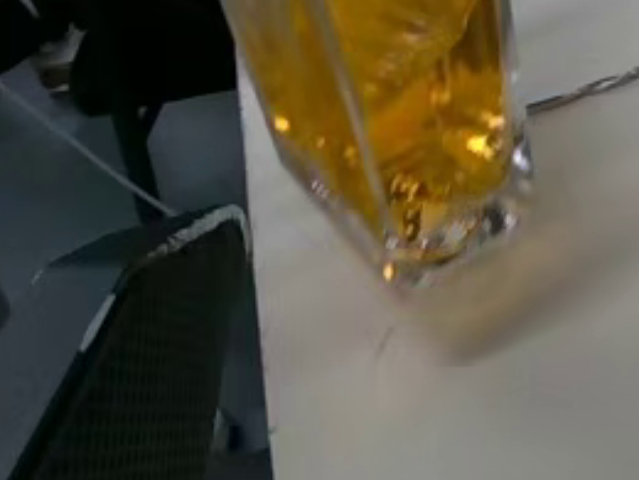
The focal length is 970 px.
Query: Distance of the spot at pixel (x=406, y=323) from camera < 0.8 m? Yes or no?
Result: Yes
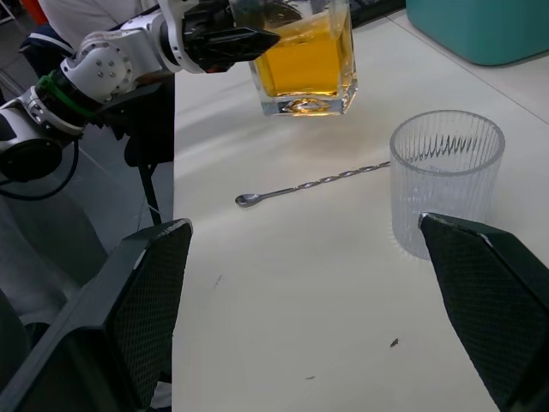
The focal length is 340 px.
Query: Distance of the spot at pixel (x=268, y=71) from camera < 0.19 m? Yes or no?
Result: No
